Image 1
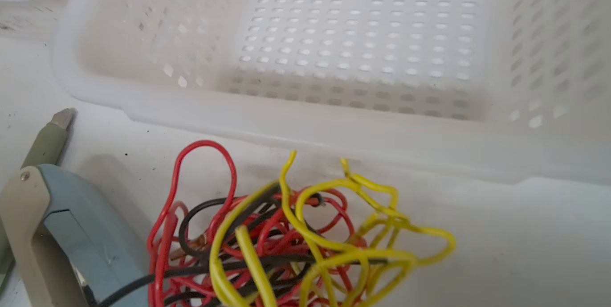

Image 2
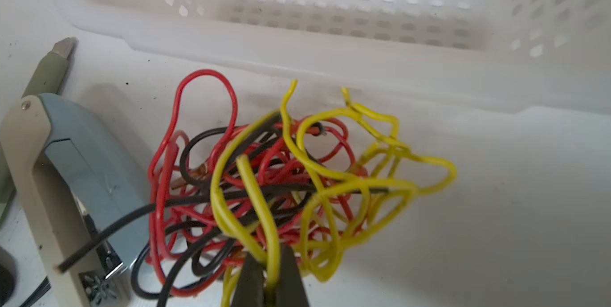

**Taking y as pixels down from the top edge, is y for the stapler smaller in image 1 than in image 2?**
no

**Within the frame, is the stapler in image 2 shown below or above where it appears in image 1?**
above

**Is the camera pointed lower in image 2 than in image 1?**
yes

